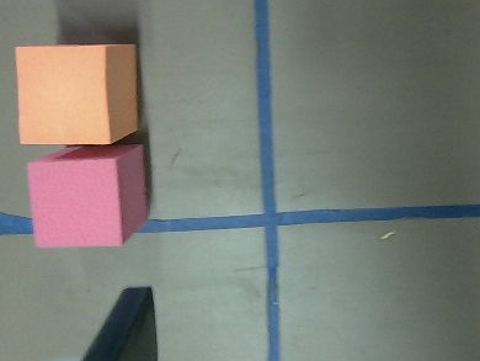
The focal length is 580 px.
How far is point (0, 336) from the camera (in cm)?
46.8
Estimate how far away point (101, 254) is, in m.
0.45
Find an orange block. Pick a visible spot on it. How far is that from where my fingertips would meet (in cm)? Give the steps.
Where the fingertips would meet: at (327, 294), depth ≈ 15.9 cm
Orange block: at (76, 89), depth ≈ 36.4 cm
Ahead = object depth - fingertip depth = 36.4 - 15.9 = 20.5 cm
Right of the fingertips ≈ -14.4 cm
Down from the fingertips ≈ -8.0 cm
Distance = √(ahead² + right² + down²) = √(20.5² + (-14.4)² + (-8.0)²) = 26.3 cm
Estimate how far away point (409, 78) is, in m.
0.41
